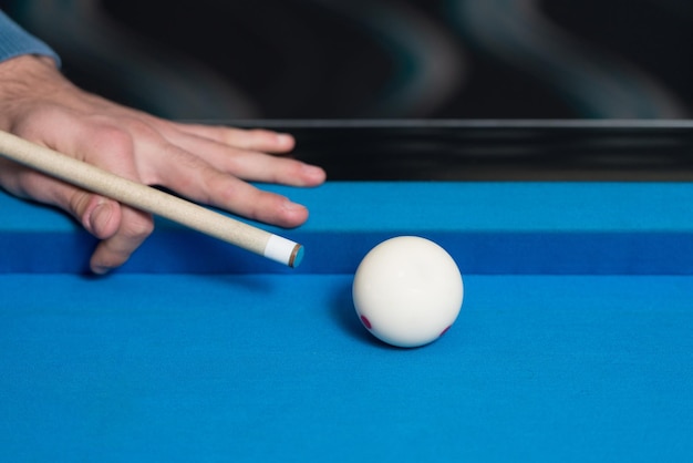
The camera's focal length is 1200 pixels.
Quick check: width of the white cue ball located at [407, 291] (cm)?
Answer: 5.7cm
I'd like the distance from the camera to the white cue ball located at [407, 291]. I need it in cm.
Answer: 61.3cm
